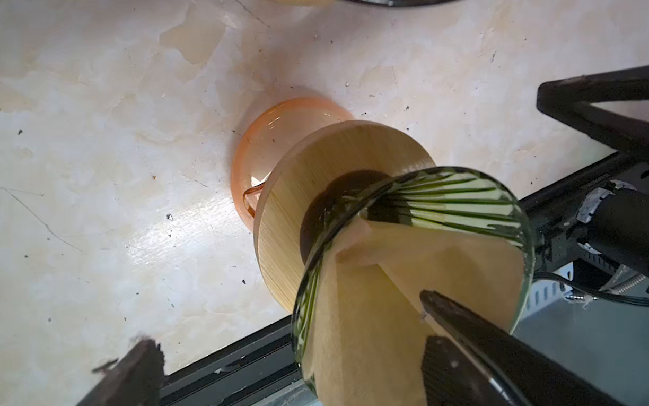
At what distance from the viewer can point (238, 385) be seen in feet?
1.042

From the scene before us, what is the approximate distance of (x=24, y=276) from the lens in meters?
0.224

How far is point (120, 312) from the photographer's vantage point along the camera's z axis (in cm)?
25.7

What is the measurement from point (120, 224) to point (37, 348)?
105 millimetres

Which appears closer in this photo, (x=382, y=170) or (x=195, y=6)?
(x=382, y=170)

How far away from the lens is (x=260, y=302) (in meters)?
0.297

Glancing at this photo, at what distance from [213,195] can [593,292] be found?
403mm

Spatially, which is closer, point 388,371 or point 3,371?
point 388,371

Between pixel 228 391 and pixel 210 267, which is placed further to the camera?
pixel 228 391

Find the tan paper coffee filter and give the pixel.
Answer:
(376, 342)

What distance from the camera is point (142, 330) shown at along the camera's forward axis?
269 millimetres

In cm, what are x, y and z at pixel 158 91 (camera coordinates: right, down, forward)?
(-10.5, -6.7, 21.1)

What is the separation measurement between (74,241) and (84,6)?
140mm

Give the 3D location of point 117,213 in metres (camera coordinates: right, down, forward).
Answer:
(-0.140, 0.006, 0.230)

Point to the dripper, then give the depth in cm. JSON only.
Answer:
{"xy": [458, 198], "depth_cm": 14.7}

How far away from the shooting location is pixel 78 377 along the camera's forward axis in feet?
0.868

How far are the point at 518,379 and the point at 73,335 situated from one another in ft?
0.911

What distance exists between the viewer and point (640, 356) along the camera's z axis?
0.524 metres

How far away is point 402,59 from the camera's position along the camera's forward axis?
0.262 meters
